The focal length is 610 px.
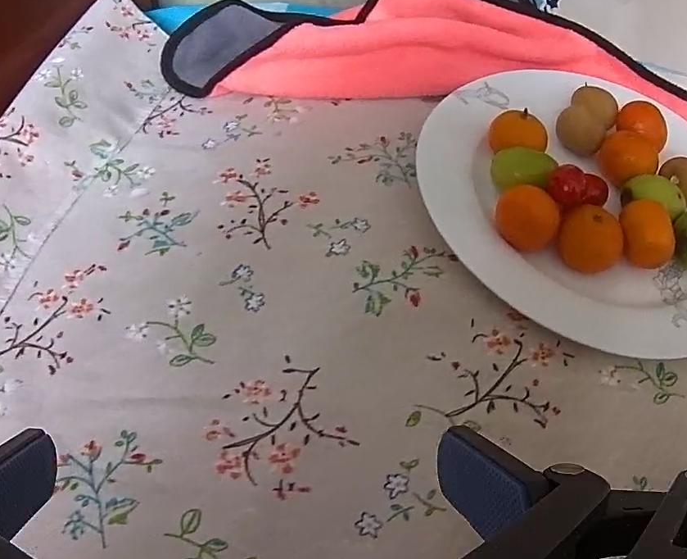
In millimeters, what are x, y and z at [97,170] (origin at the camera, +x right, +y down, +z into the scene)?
(-138, -62, 323)

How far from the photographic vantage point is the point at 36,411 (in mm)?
228

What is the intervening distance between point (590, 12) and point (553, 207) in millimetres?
1098

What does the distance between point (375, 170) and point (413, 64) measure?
0.280 feet

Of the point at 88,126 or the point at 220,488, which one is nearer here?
the point at 220,488

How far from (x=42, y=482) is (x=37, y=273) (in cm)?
18.2

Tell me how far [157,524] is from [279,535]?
0.045m

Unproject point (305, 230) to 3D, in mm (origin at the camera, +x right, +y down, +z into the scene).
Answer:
(-18, -23, 290)

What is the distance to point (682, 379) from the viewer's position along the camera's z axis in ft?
0.799

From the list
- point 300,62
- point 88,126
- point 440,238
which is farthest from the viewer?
point 300,62

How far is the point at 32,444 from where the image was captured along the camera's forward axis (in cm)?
11.7

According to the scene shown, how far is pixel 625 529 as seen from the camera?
3.41 inches

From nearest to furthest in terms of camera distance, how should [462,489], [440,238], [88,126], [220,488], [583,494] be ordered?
[583,494] < [462,489] < [220,488] < [440,238] < [88,126]

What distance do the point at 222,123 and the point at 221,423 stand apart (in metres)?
0.189

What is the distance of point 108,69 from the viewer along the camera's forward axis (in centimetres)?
34.9

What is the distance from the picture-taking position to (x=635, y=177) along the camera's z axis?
0.296 metres

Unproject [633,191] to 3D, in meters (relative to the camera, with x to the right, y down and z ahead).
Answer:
(0.148, -0.044, 0.284)

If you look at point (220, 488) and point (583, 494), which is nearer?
point (583, 494)

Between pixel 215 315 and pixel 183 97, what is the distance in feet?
0.575

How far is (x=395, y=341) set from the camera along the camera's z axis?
253 millimetres

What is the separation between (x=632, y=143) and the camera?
0.297 m

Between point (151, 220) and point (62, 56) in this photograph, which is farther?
point (62, 56)

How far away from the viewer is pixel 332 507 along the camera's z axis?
212 mm
